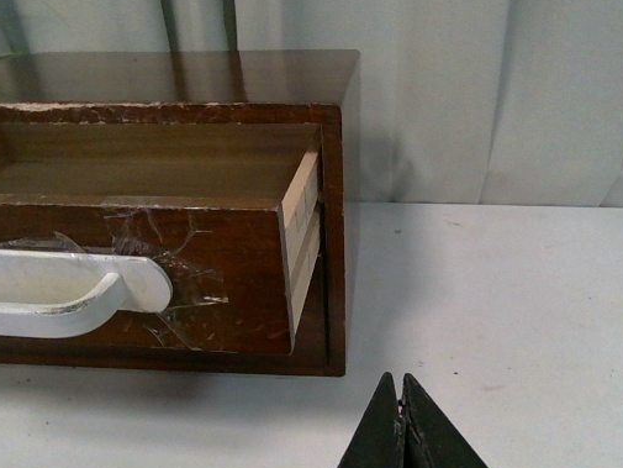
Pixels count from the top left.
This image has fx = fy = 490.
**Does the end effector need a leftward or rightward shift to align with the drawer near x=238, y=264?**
left

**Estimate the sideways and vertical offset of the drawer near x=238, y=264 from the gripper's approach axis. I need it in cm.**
left: 5.4 cm, down: 3.3 cm

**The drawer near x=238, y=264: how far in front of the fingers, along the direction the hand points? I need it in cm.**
10.9 cm

